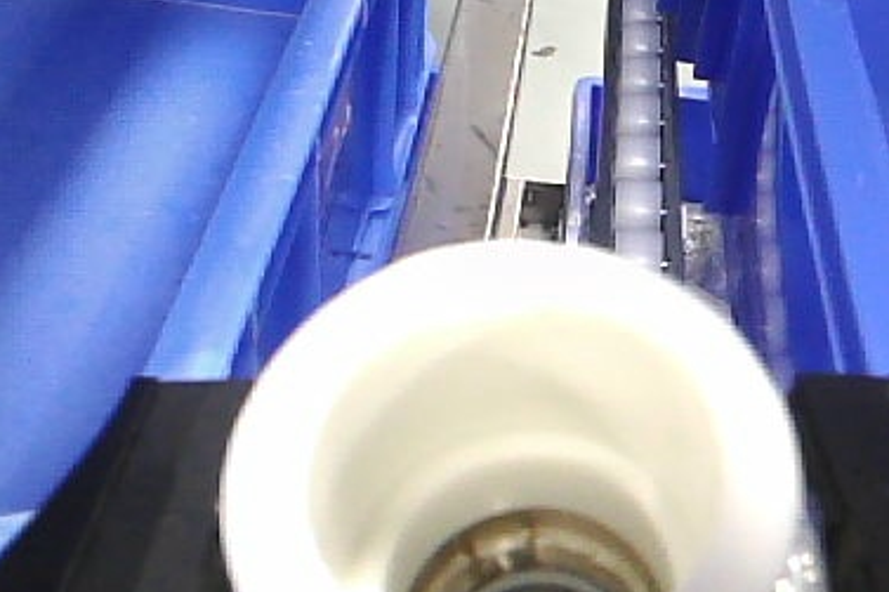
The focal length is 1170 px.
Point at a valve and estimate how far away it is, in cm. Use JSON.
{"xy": [515, 498], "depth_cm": 10.8}
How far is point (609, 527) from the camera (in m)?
0.106
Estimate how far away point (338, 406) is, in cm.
9.4
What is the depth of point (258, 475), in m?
0.086
